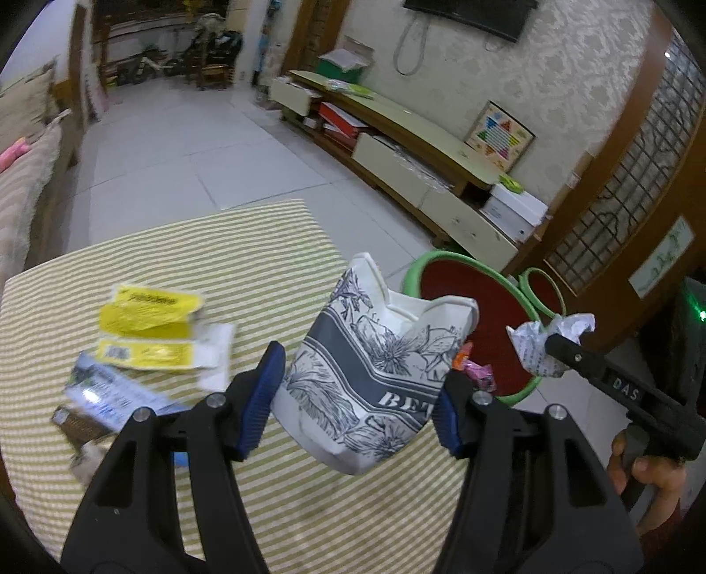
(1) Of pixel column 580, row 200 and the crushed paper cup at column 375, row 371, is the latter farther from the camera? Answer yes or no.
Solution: no
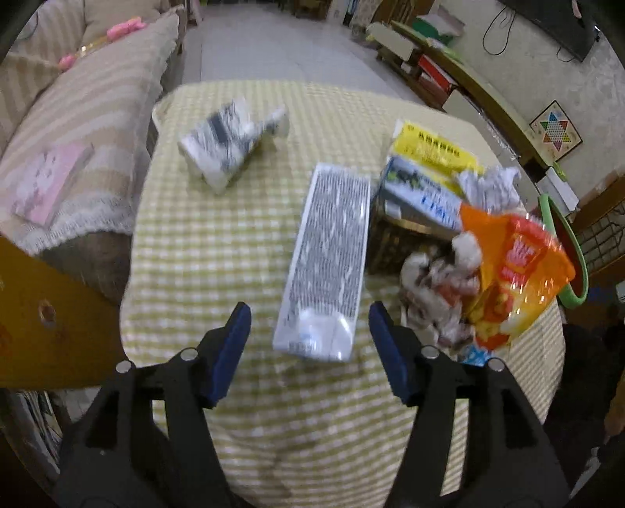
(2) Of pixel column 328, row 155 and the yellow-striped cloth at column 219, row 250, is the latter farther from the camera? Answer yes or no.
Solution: no
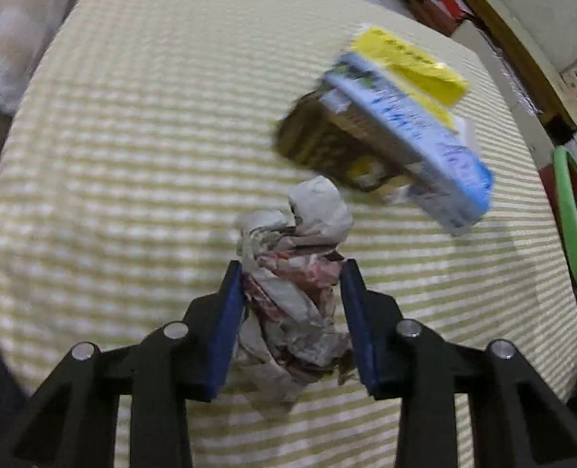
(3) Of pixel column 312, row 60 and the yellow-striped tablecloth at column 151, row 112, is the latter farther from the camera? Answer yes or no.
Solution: no
